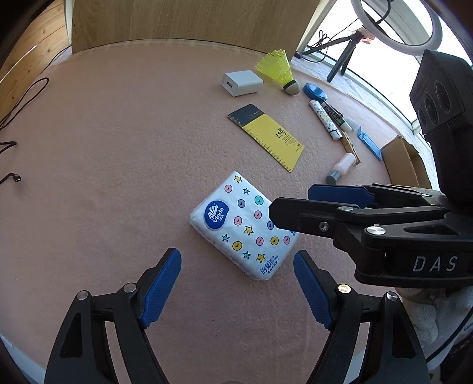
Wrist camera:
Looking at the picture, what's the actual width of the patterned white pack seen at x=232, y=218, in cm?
In reality, the patterned white pack seen at x=232, y=218 is 7.4cm wide.

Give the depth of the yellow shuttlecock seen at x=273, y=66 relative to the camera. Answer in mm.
In this image, the depth of the yellow shuttlecock seen at x=273, y=66 is roughly 226mm.

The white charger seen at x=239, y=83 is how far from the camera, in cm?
In camera coordinates, the white charger seen at x=239, y=83 has a depth of 19.7cm.

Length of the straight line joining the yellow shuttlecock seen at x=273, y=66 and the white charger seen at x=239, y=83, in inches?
The estimated distance from the white charger seen at x=239, y=83 to the yellow shuttlecock seen at x=273, y=66 is 3.5in.

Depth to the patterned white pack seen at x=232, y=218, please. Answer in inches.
The distance from the camera to the patterned white pack seen at x=232, y=218 is 5.1in.

